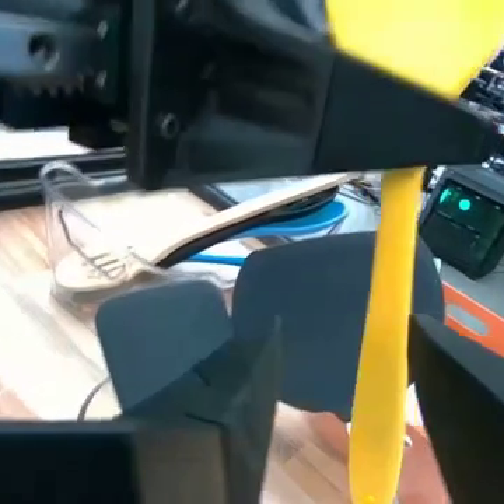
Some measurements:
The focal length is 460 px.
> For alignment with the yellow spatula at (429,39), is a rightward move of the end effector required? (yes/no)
Yes.
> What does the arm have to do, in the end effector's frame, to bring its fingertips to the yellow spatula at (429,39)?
17 mm to the right, 65 mm up, 16 mm forward.
